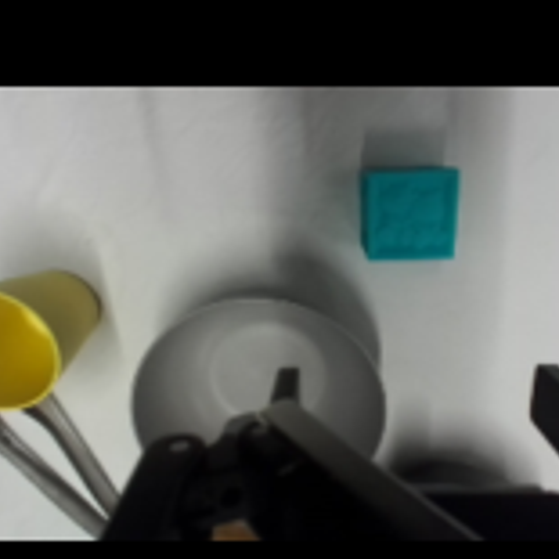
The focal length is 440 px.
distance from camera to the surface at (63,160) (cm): 32
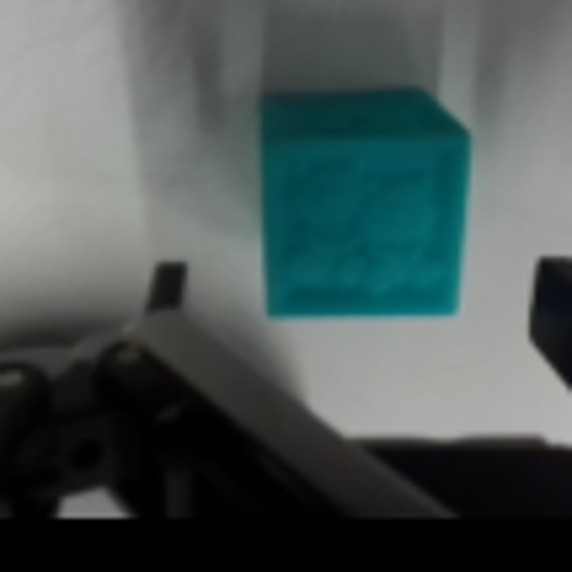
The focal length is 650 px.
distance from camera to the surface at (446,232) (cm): 18
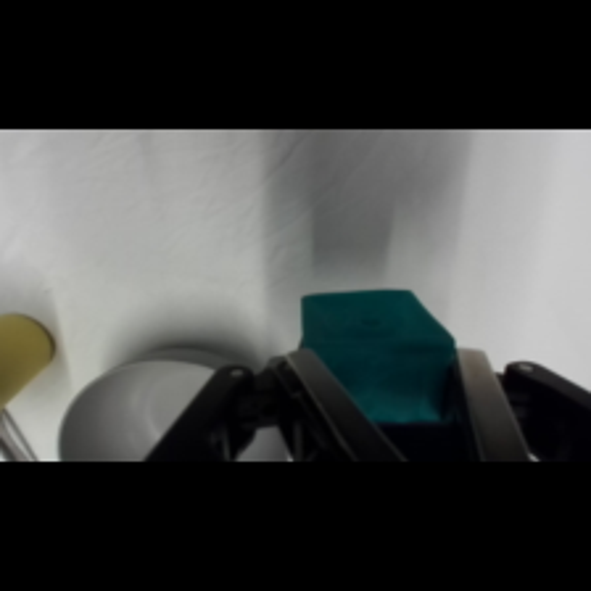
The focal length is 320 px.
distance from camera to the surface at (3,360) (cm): 22
